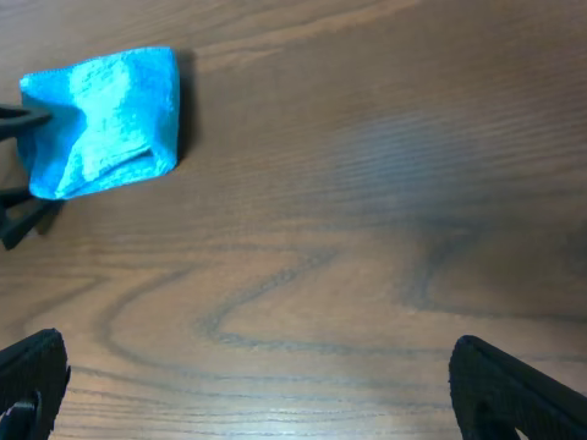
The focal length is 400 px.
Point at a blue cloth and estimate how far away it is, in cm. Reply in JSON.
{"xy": [104, 146], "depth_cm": 32.4}
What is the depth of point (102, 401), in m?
0.298
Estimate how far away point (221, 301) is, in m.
0.285
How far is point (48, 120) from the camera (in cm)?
34.9
